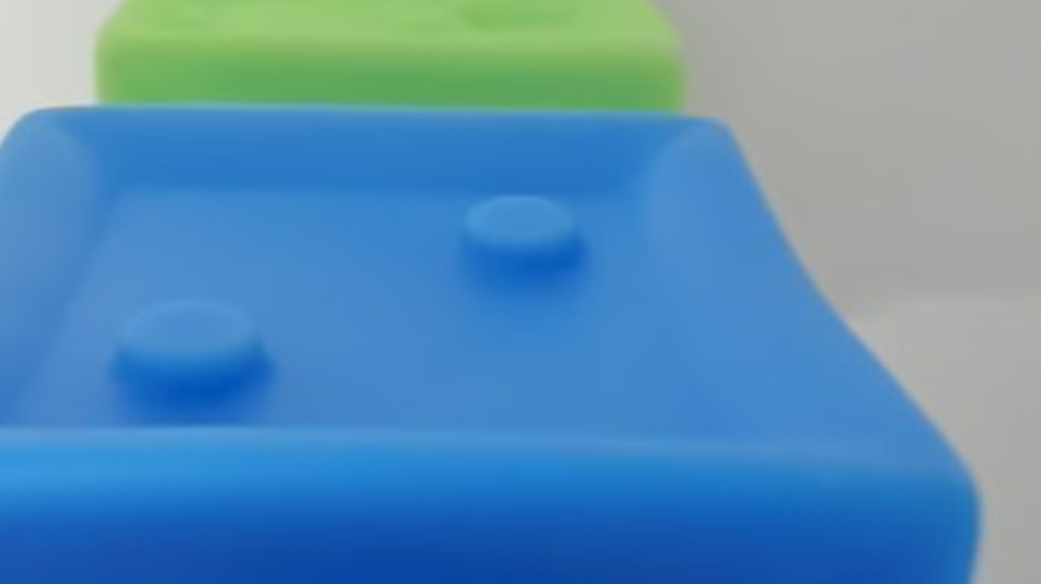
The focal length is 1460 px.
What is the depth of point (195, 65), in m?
0.127
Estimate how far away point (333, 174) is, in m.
0.102
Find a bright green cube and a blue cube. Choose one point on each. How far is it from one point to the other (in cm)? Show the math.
Bright green cube: at (244, 13), depth ≈ 14.1 cm
Blue cube: at (290, 458), depth ≈ 6.9 cm
Gap across the image ≈ 2.8 cm
Depth gap = 14.1 − 6.9 = 7.2 cm
Straight-line distance = √(gap across the image² + depth gap²) = √(2.8² + 7.2²) = 7.7 cm
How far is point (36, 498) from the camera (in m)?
0.068
